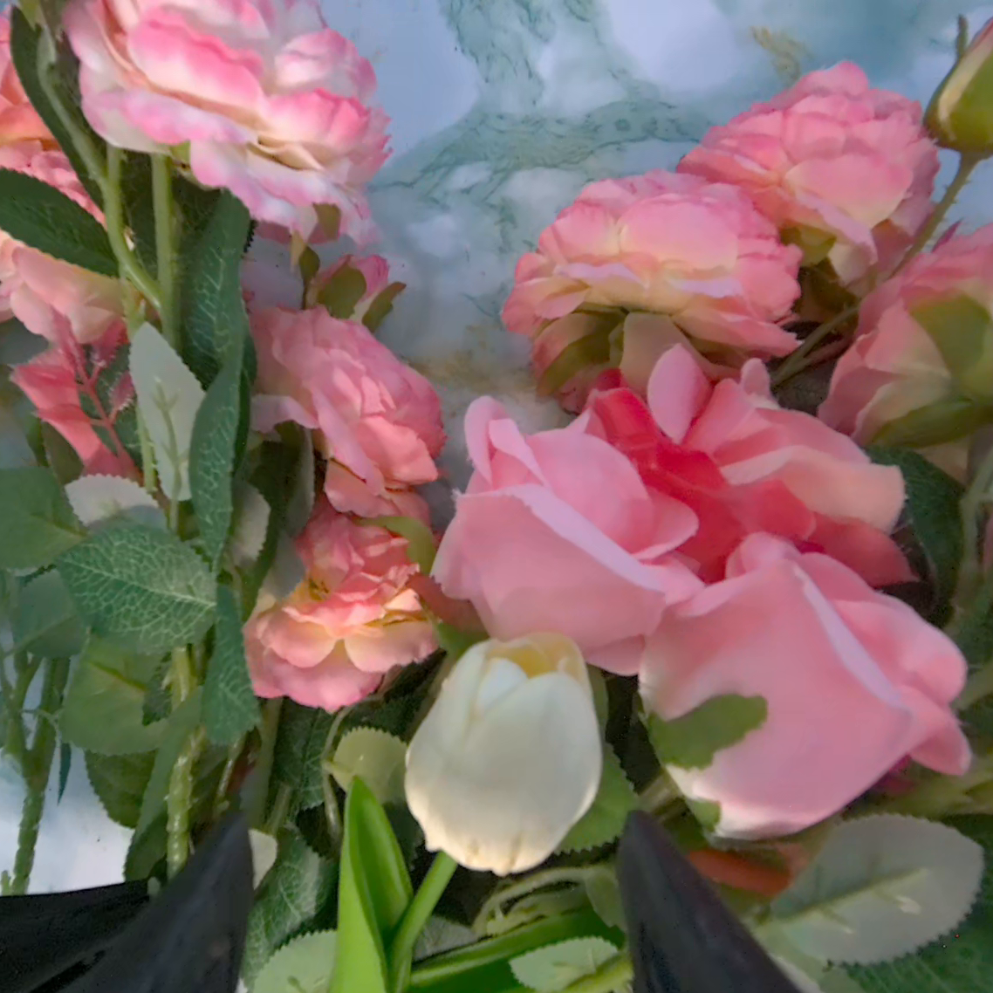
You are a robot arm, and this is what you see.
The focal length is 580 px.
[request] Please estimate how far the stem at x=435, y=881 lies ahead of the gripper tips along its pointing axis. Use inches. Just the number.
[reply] 0.8
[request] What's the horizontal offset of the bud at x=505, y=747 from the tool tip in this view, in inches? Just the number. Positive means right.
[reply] 0.6
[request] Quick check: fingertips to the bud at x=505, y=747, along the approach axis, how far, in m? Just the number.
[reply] 0.013
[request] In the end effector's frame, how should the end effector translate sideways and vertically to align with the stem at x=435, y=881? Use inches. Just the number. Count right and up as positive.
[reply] (0.1, -1.6)
